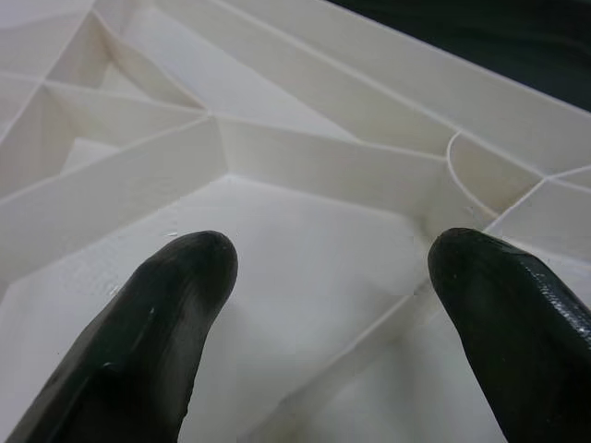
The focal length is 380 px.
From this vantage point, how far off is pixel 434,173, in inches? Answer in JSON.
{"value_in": 5}
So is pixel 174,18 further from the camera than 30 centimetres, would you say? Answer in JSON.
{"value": false}
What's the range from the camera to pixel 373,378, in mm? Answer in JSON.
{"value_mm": 109}
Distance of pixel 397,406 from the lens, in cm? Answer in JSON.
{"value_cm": 10}
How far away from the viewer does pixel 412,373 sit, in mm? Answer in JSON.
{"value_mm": 108}
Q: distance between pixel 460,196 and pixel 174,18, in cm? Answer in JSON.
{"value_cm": 22}
